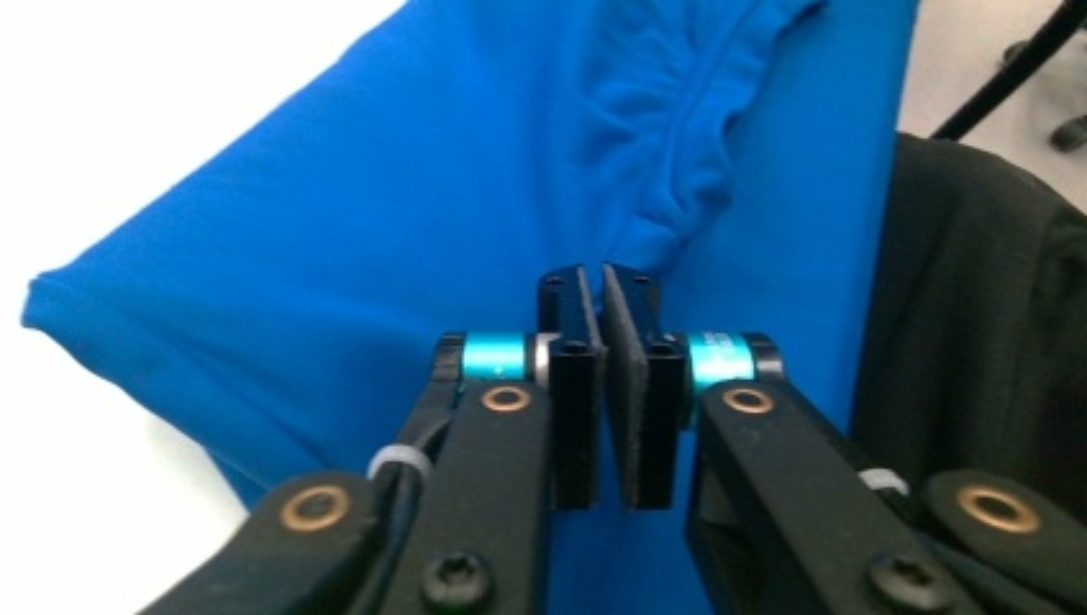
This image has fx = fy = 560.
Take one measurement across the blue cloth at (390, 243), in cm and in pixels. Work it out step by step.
Actual size ≈ 22.9 cm
Edges: (30, 292), (884, 178)
Apparent size = √((884 - 30)² + (292 - 178)²) = 862 px
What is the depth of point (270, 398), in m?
0.13
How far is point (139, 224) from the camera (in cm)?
14.0
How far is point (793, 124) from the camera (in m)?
0.18
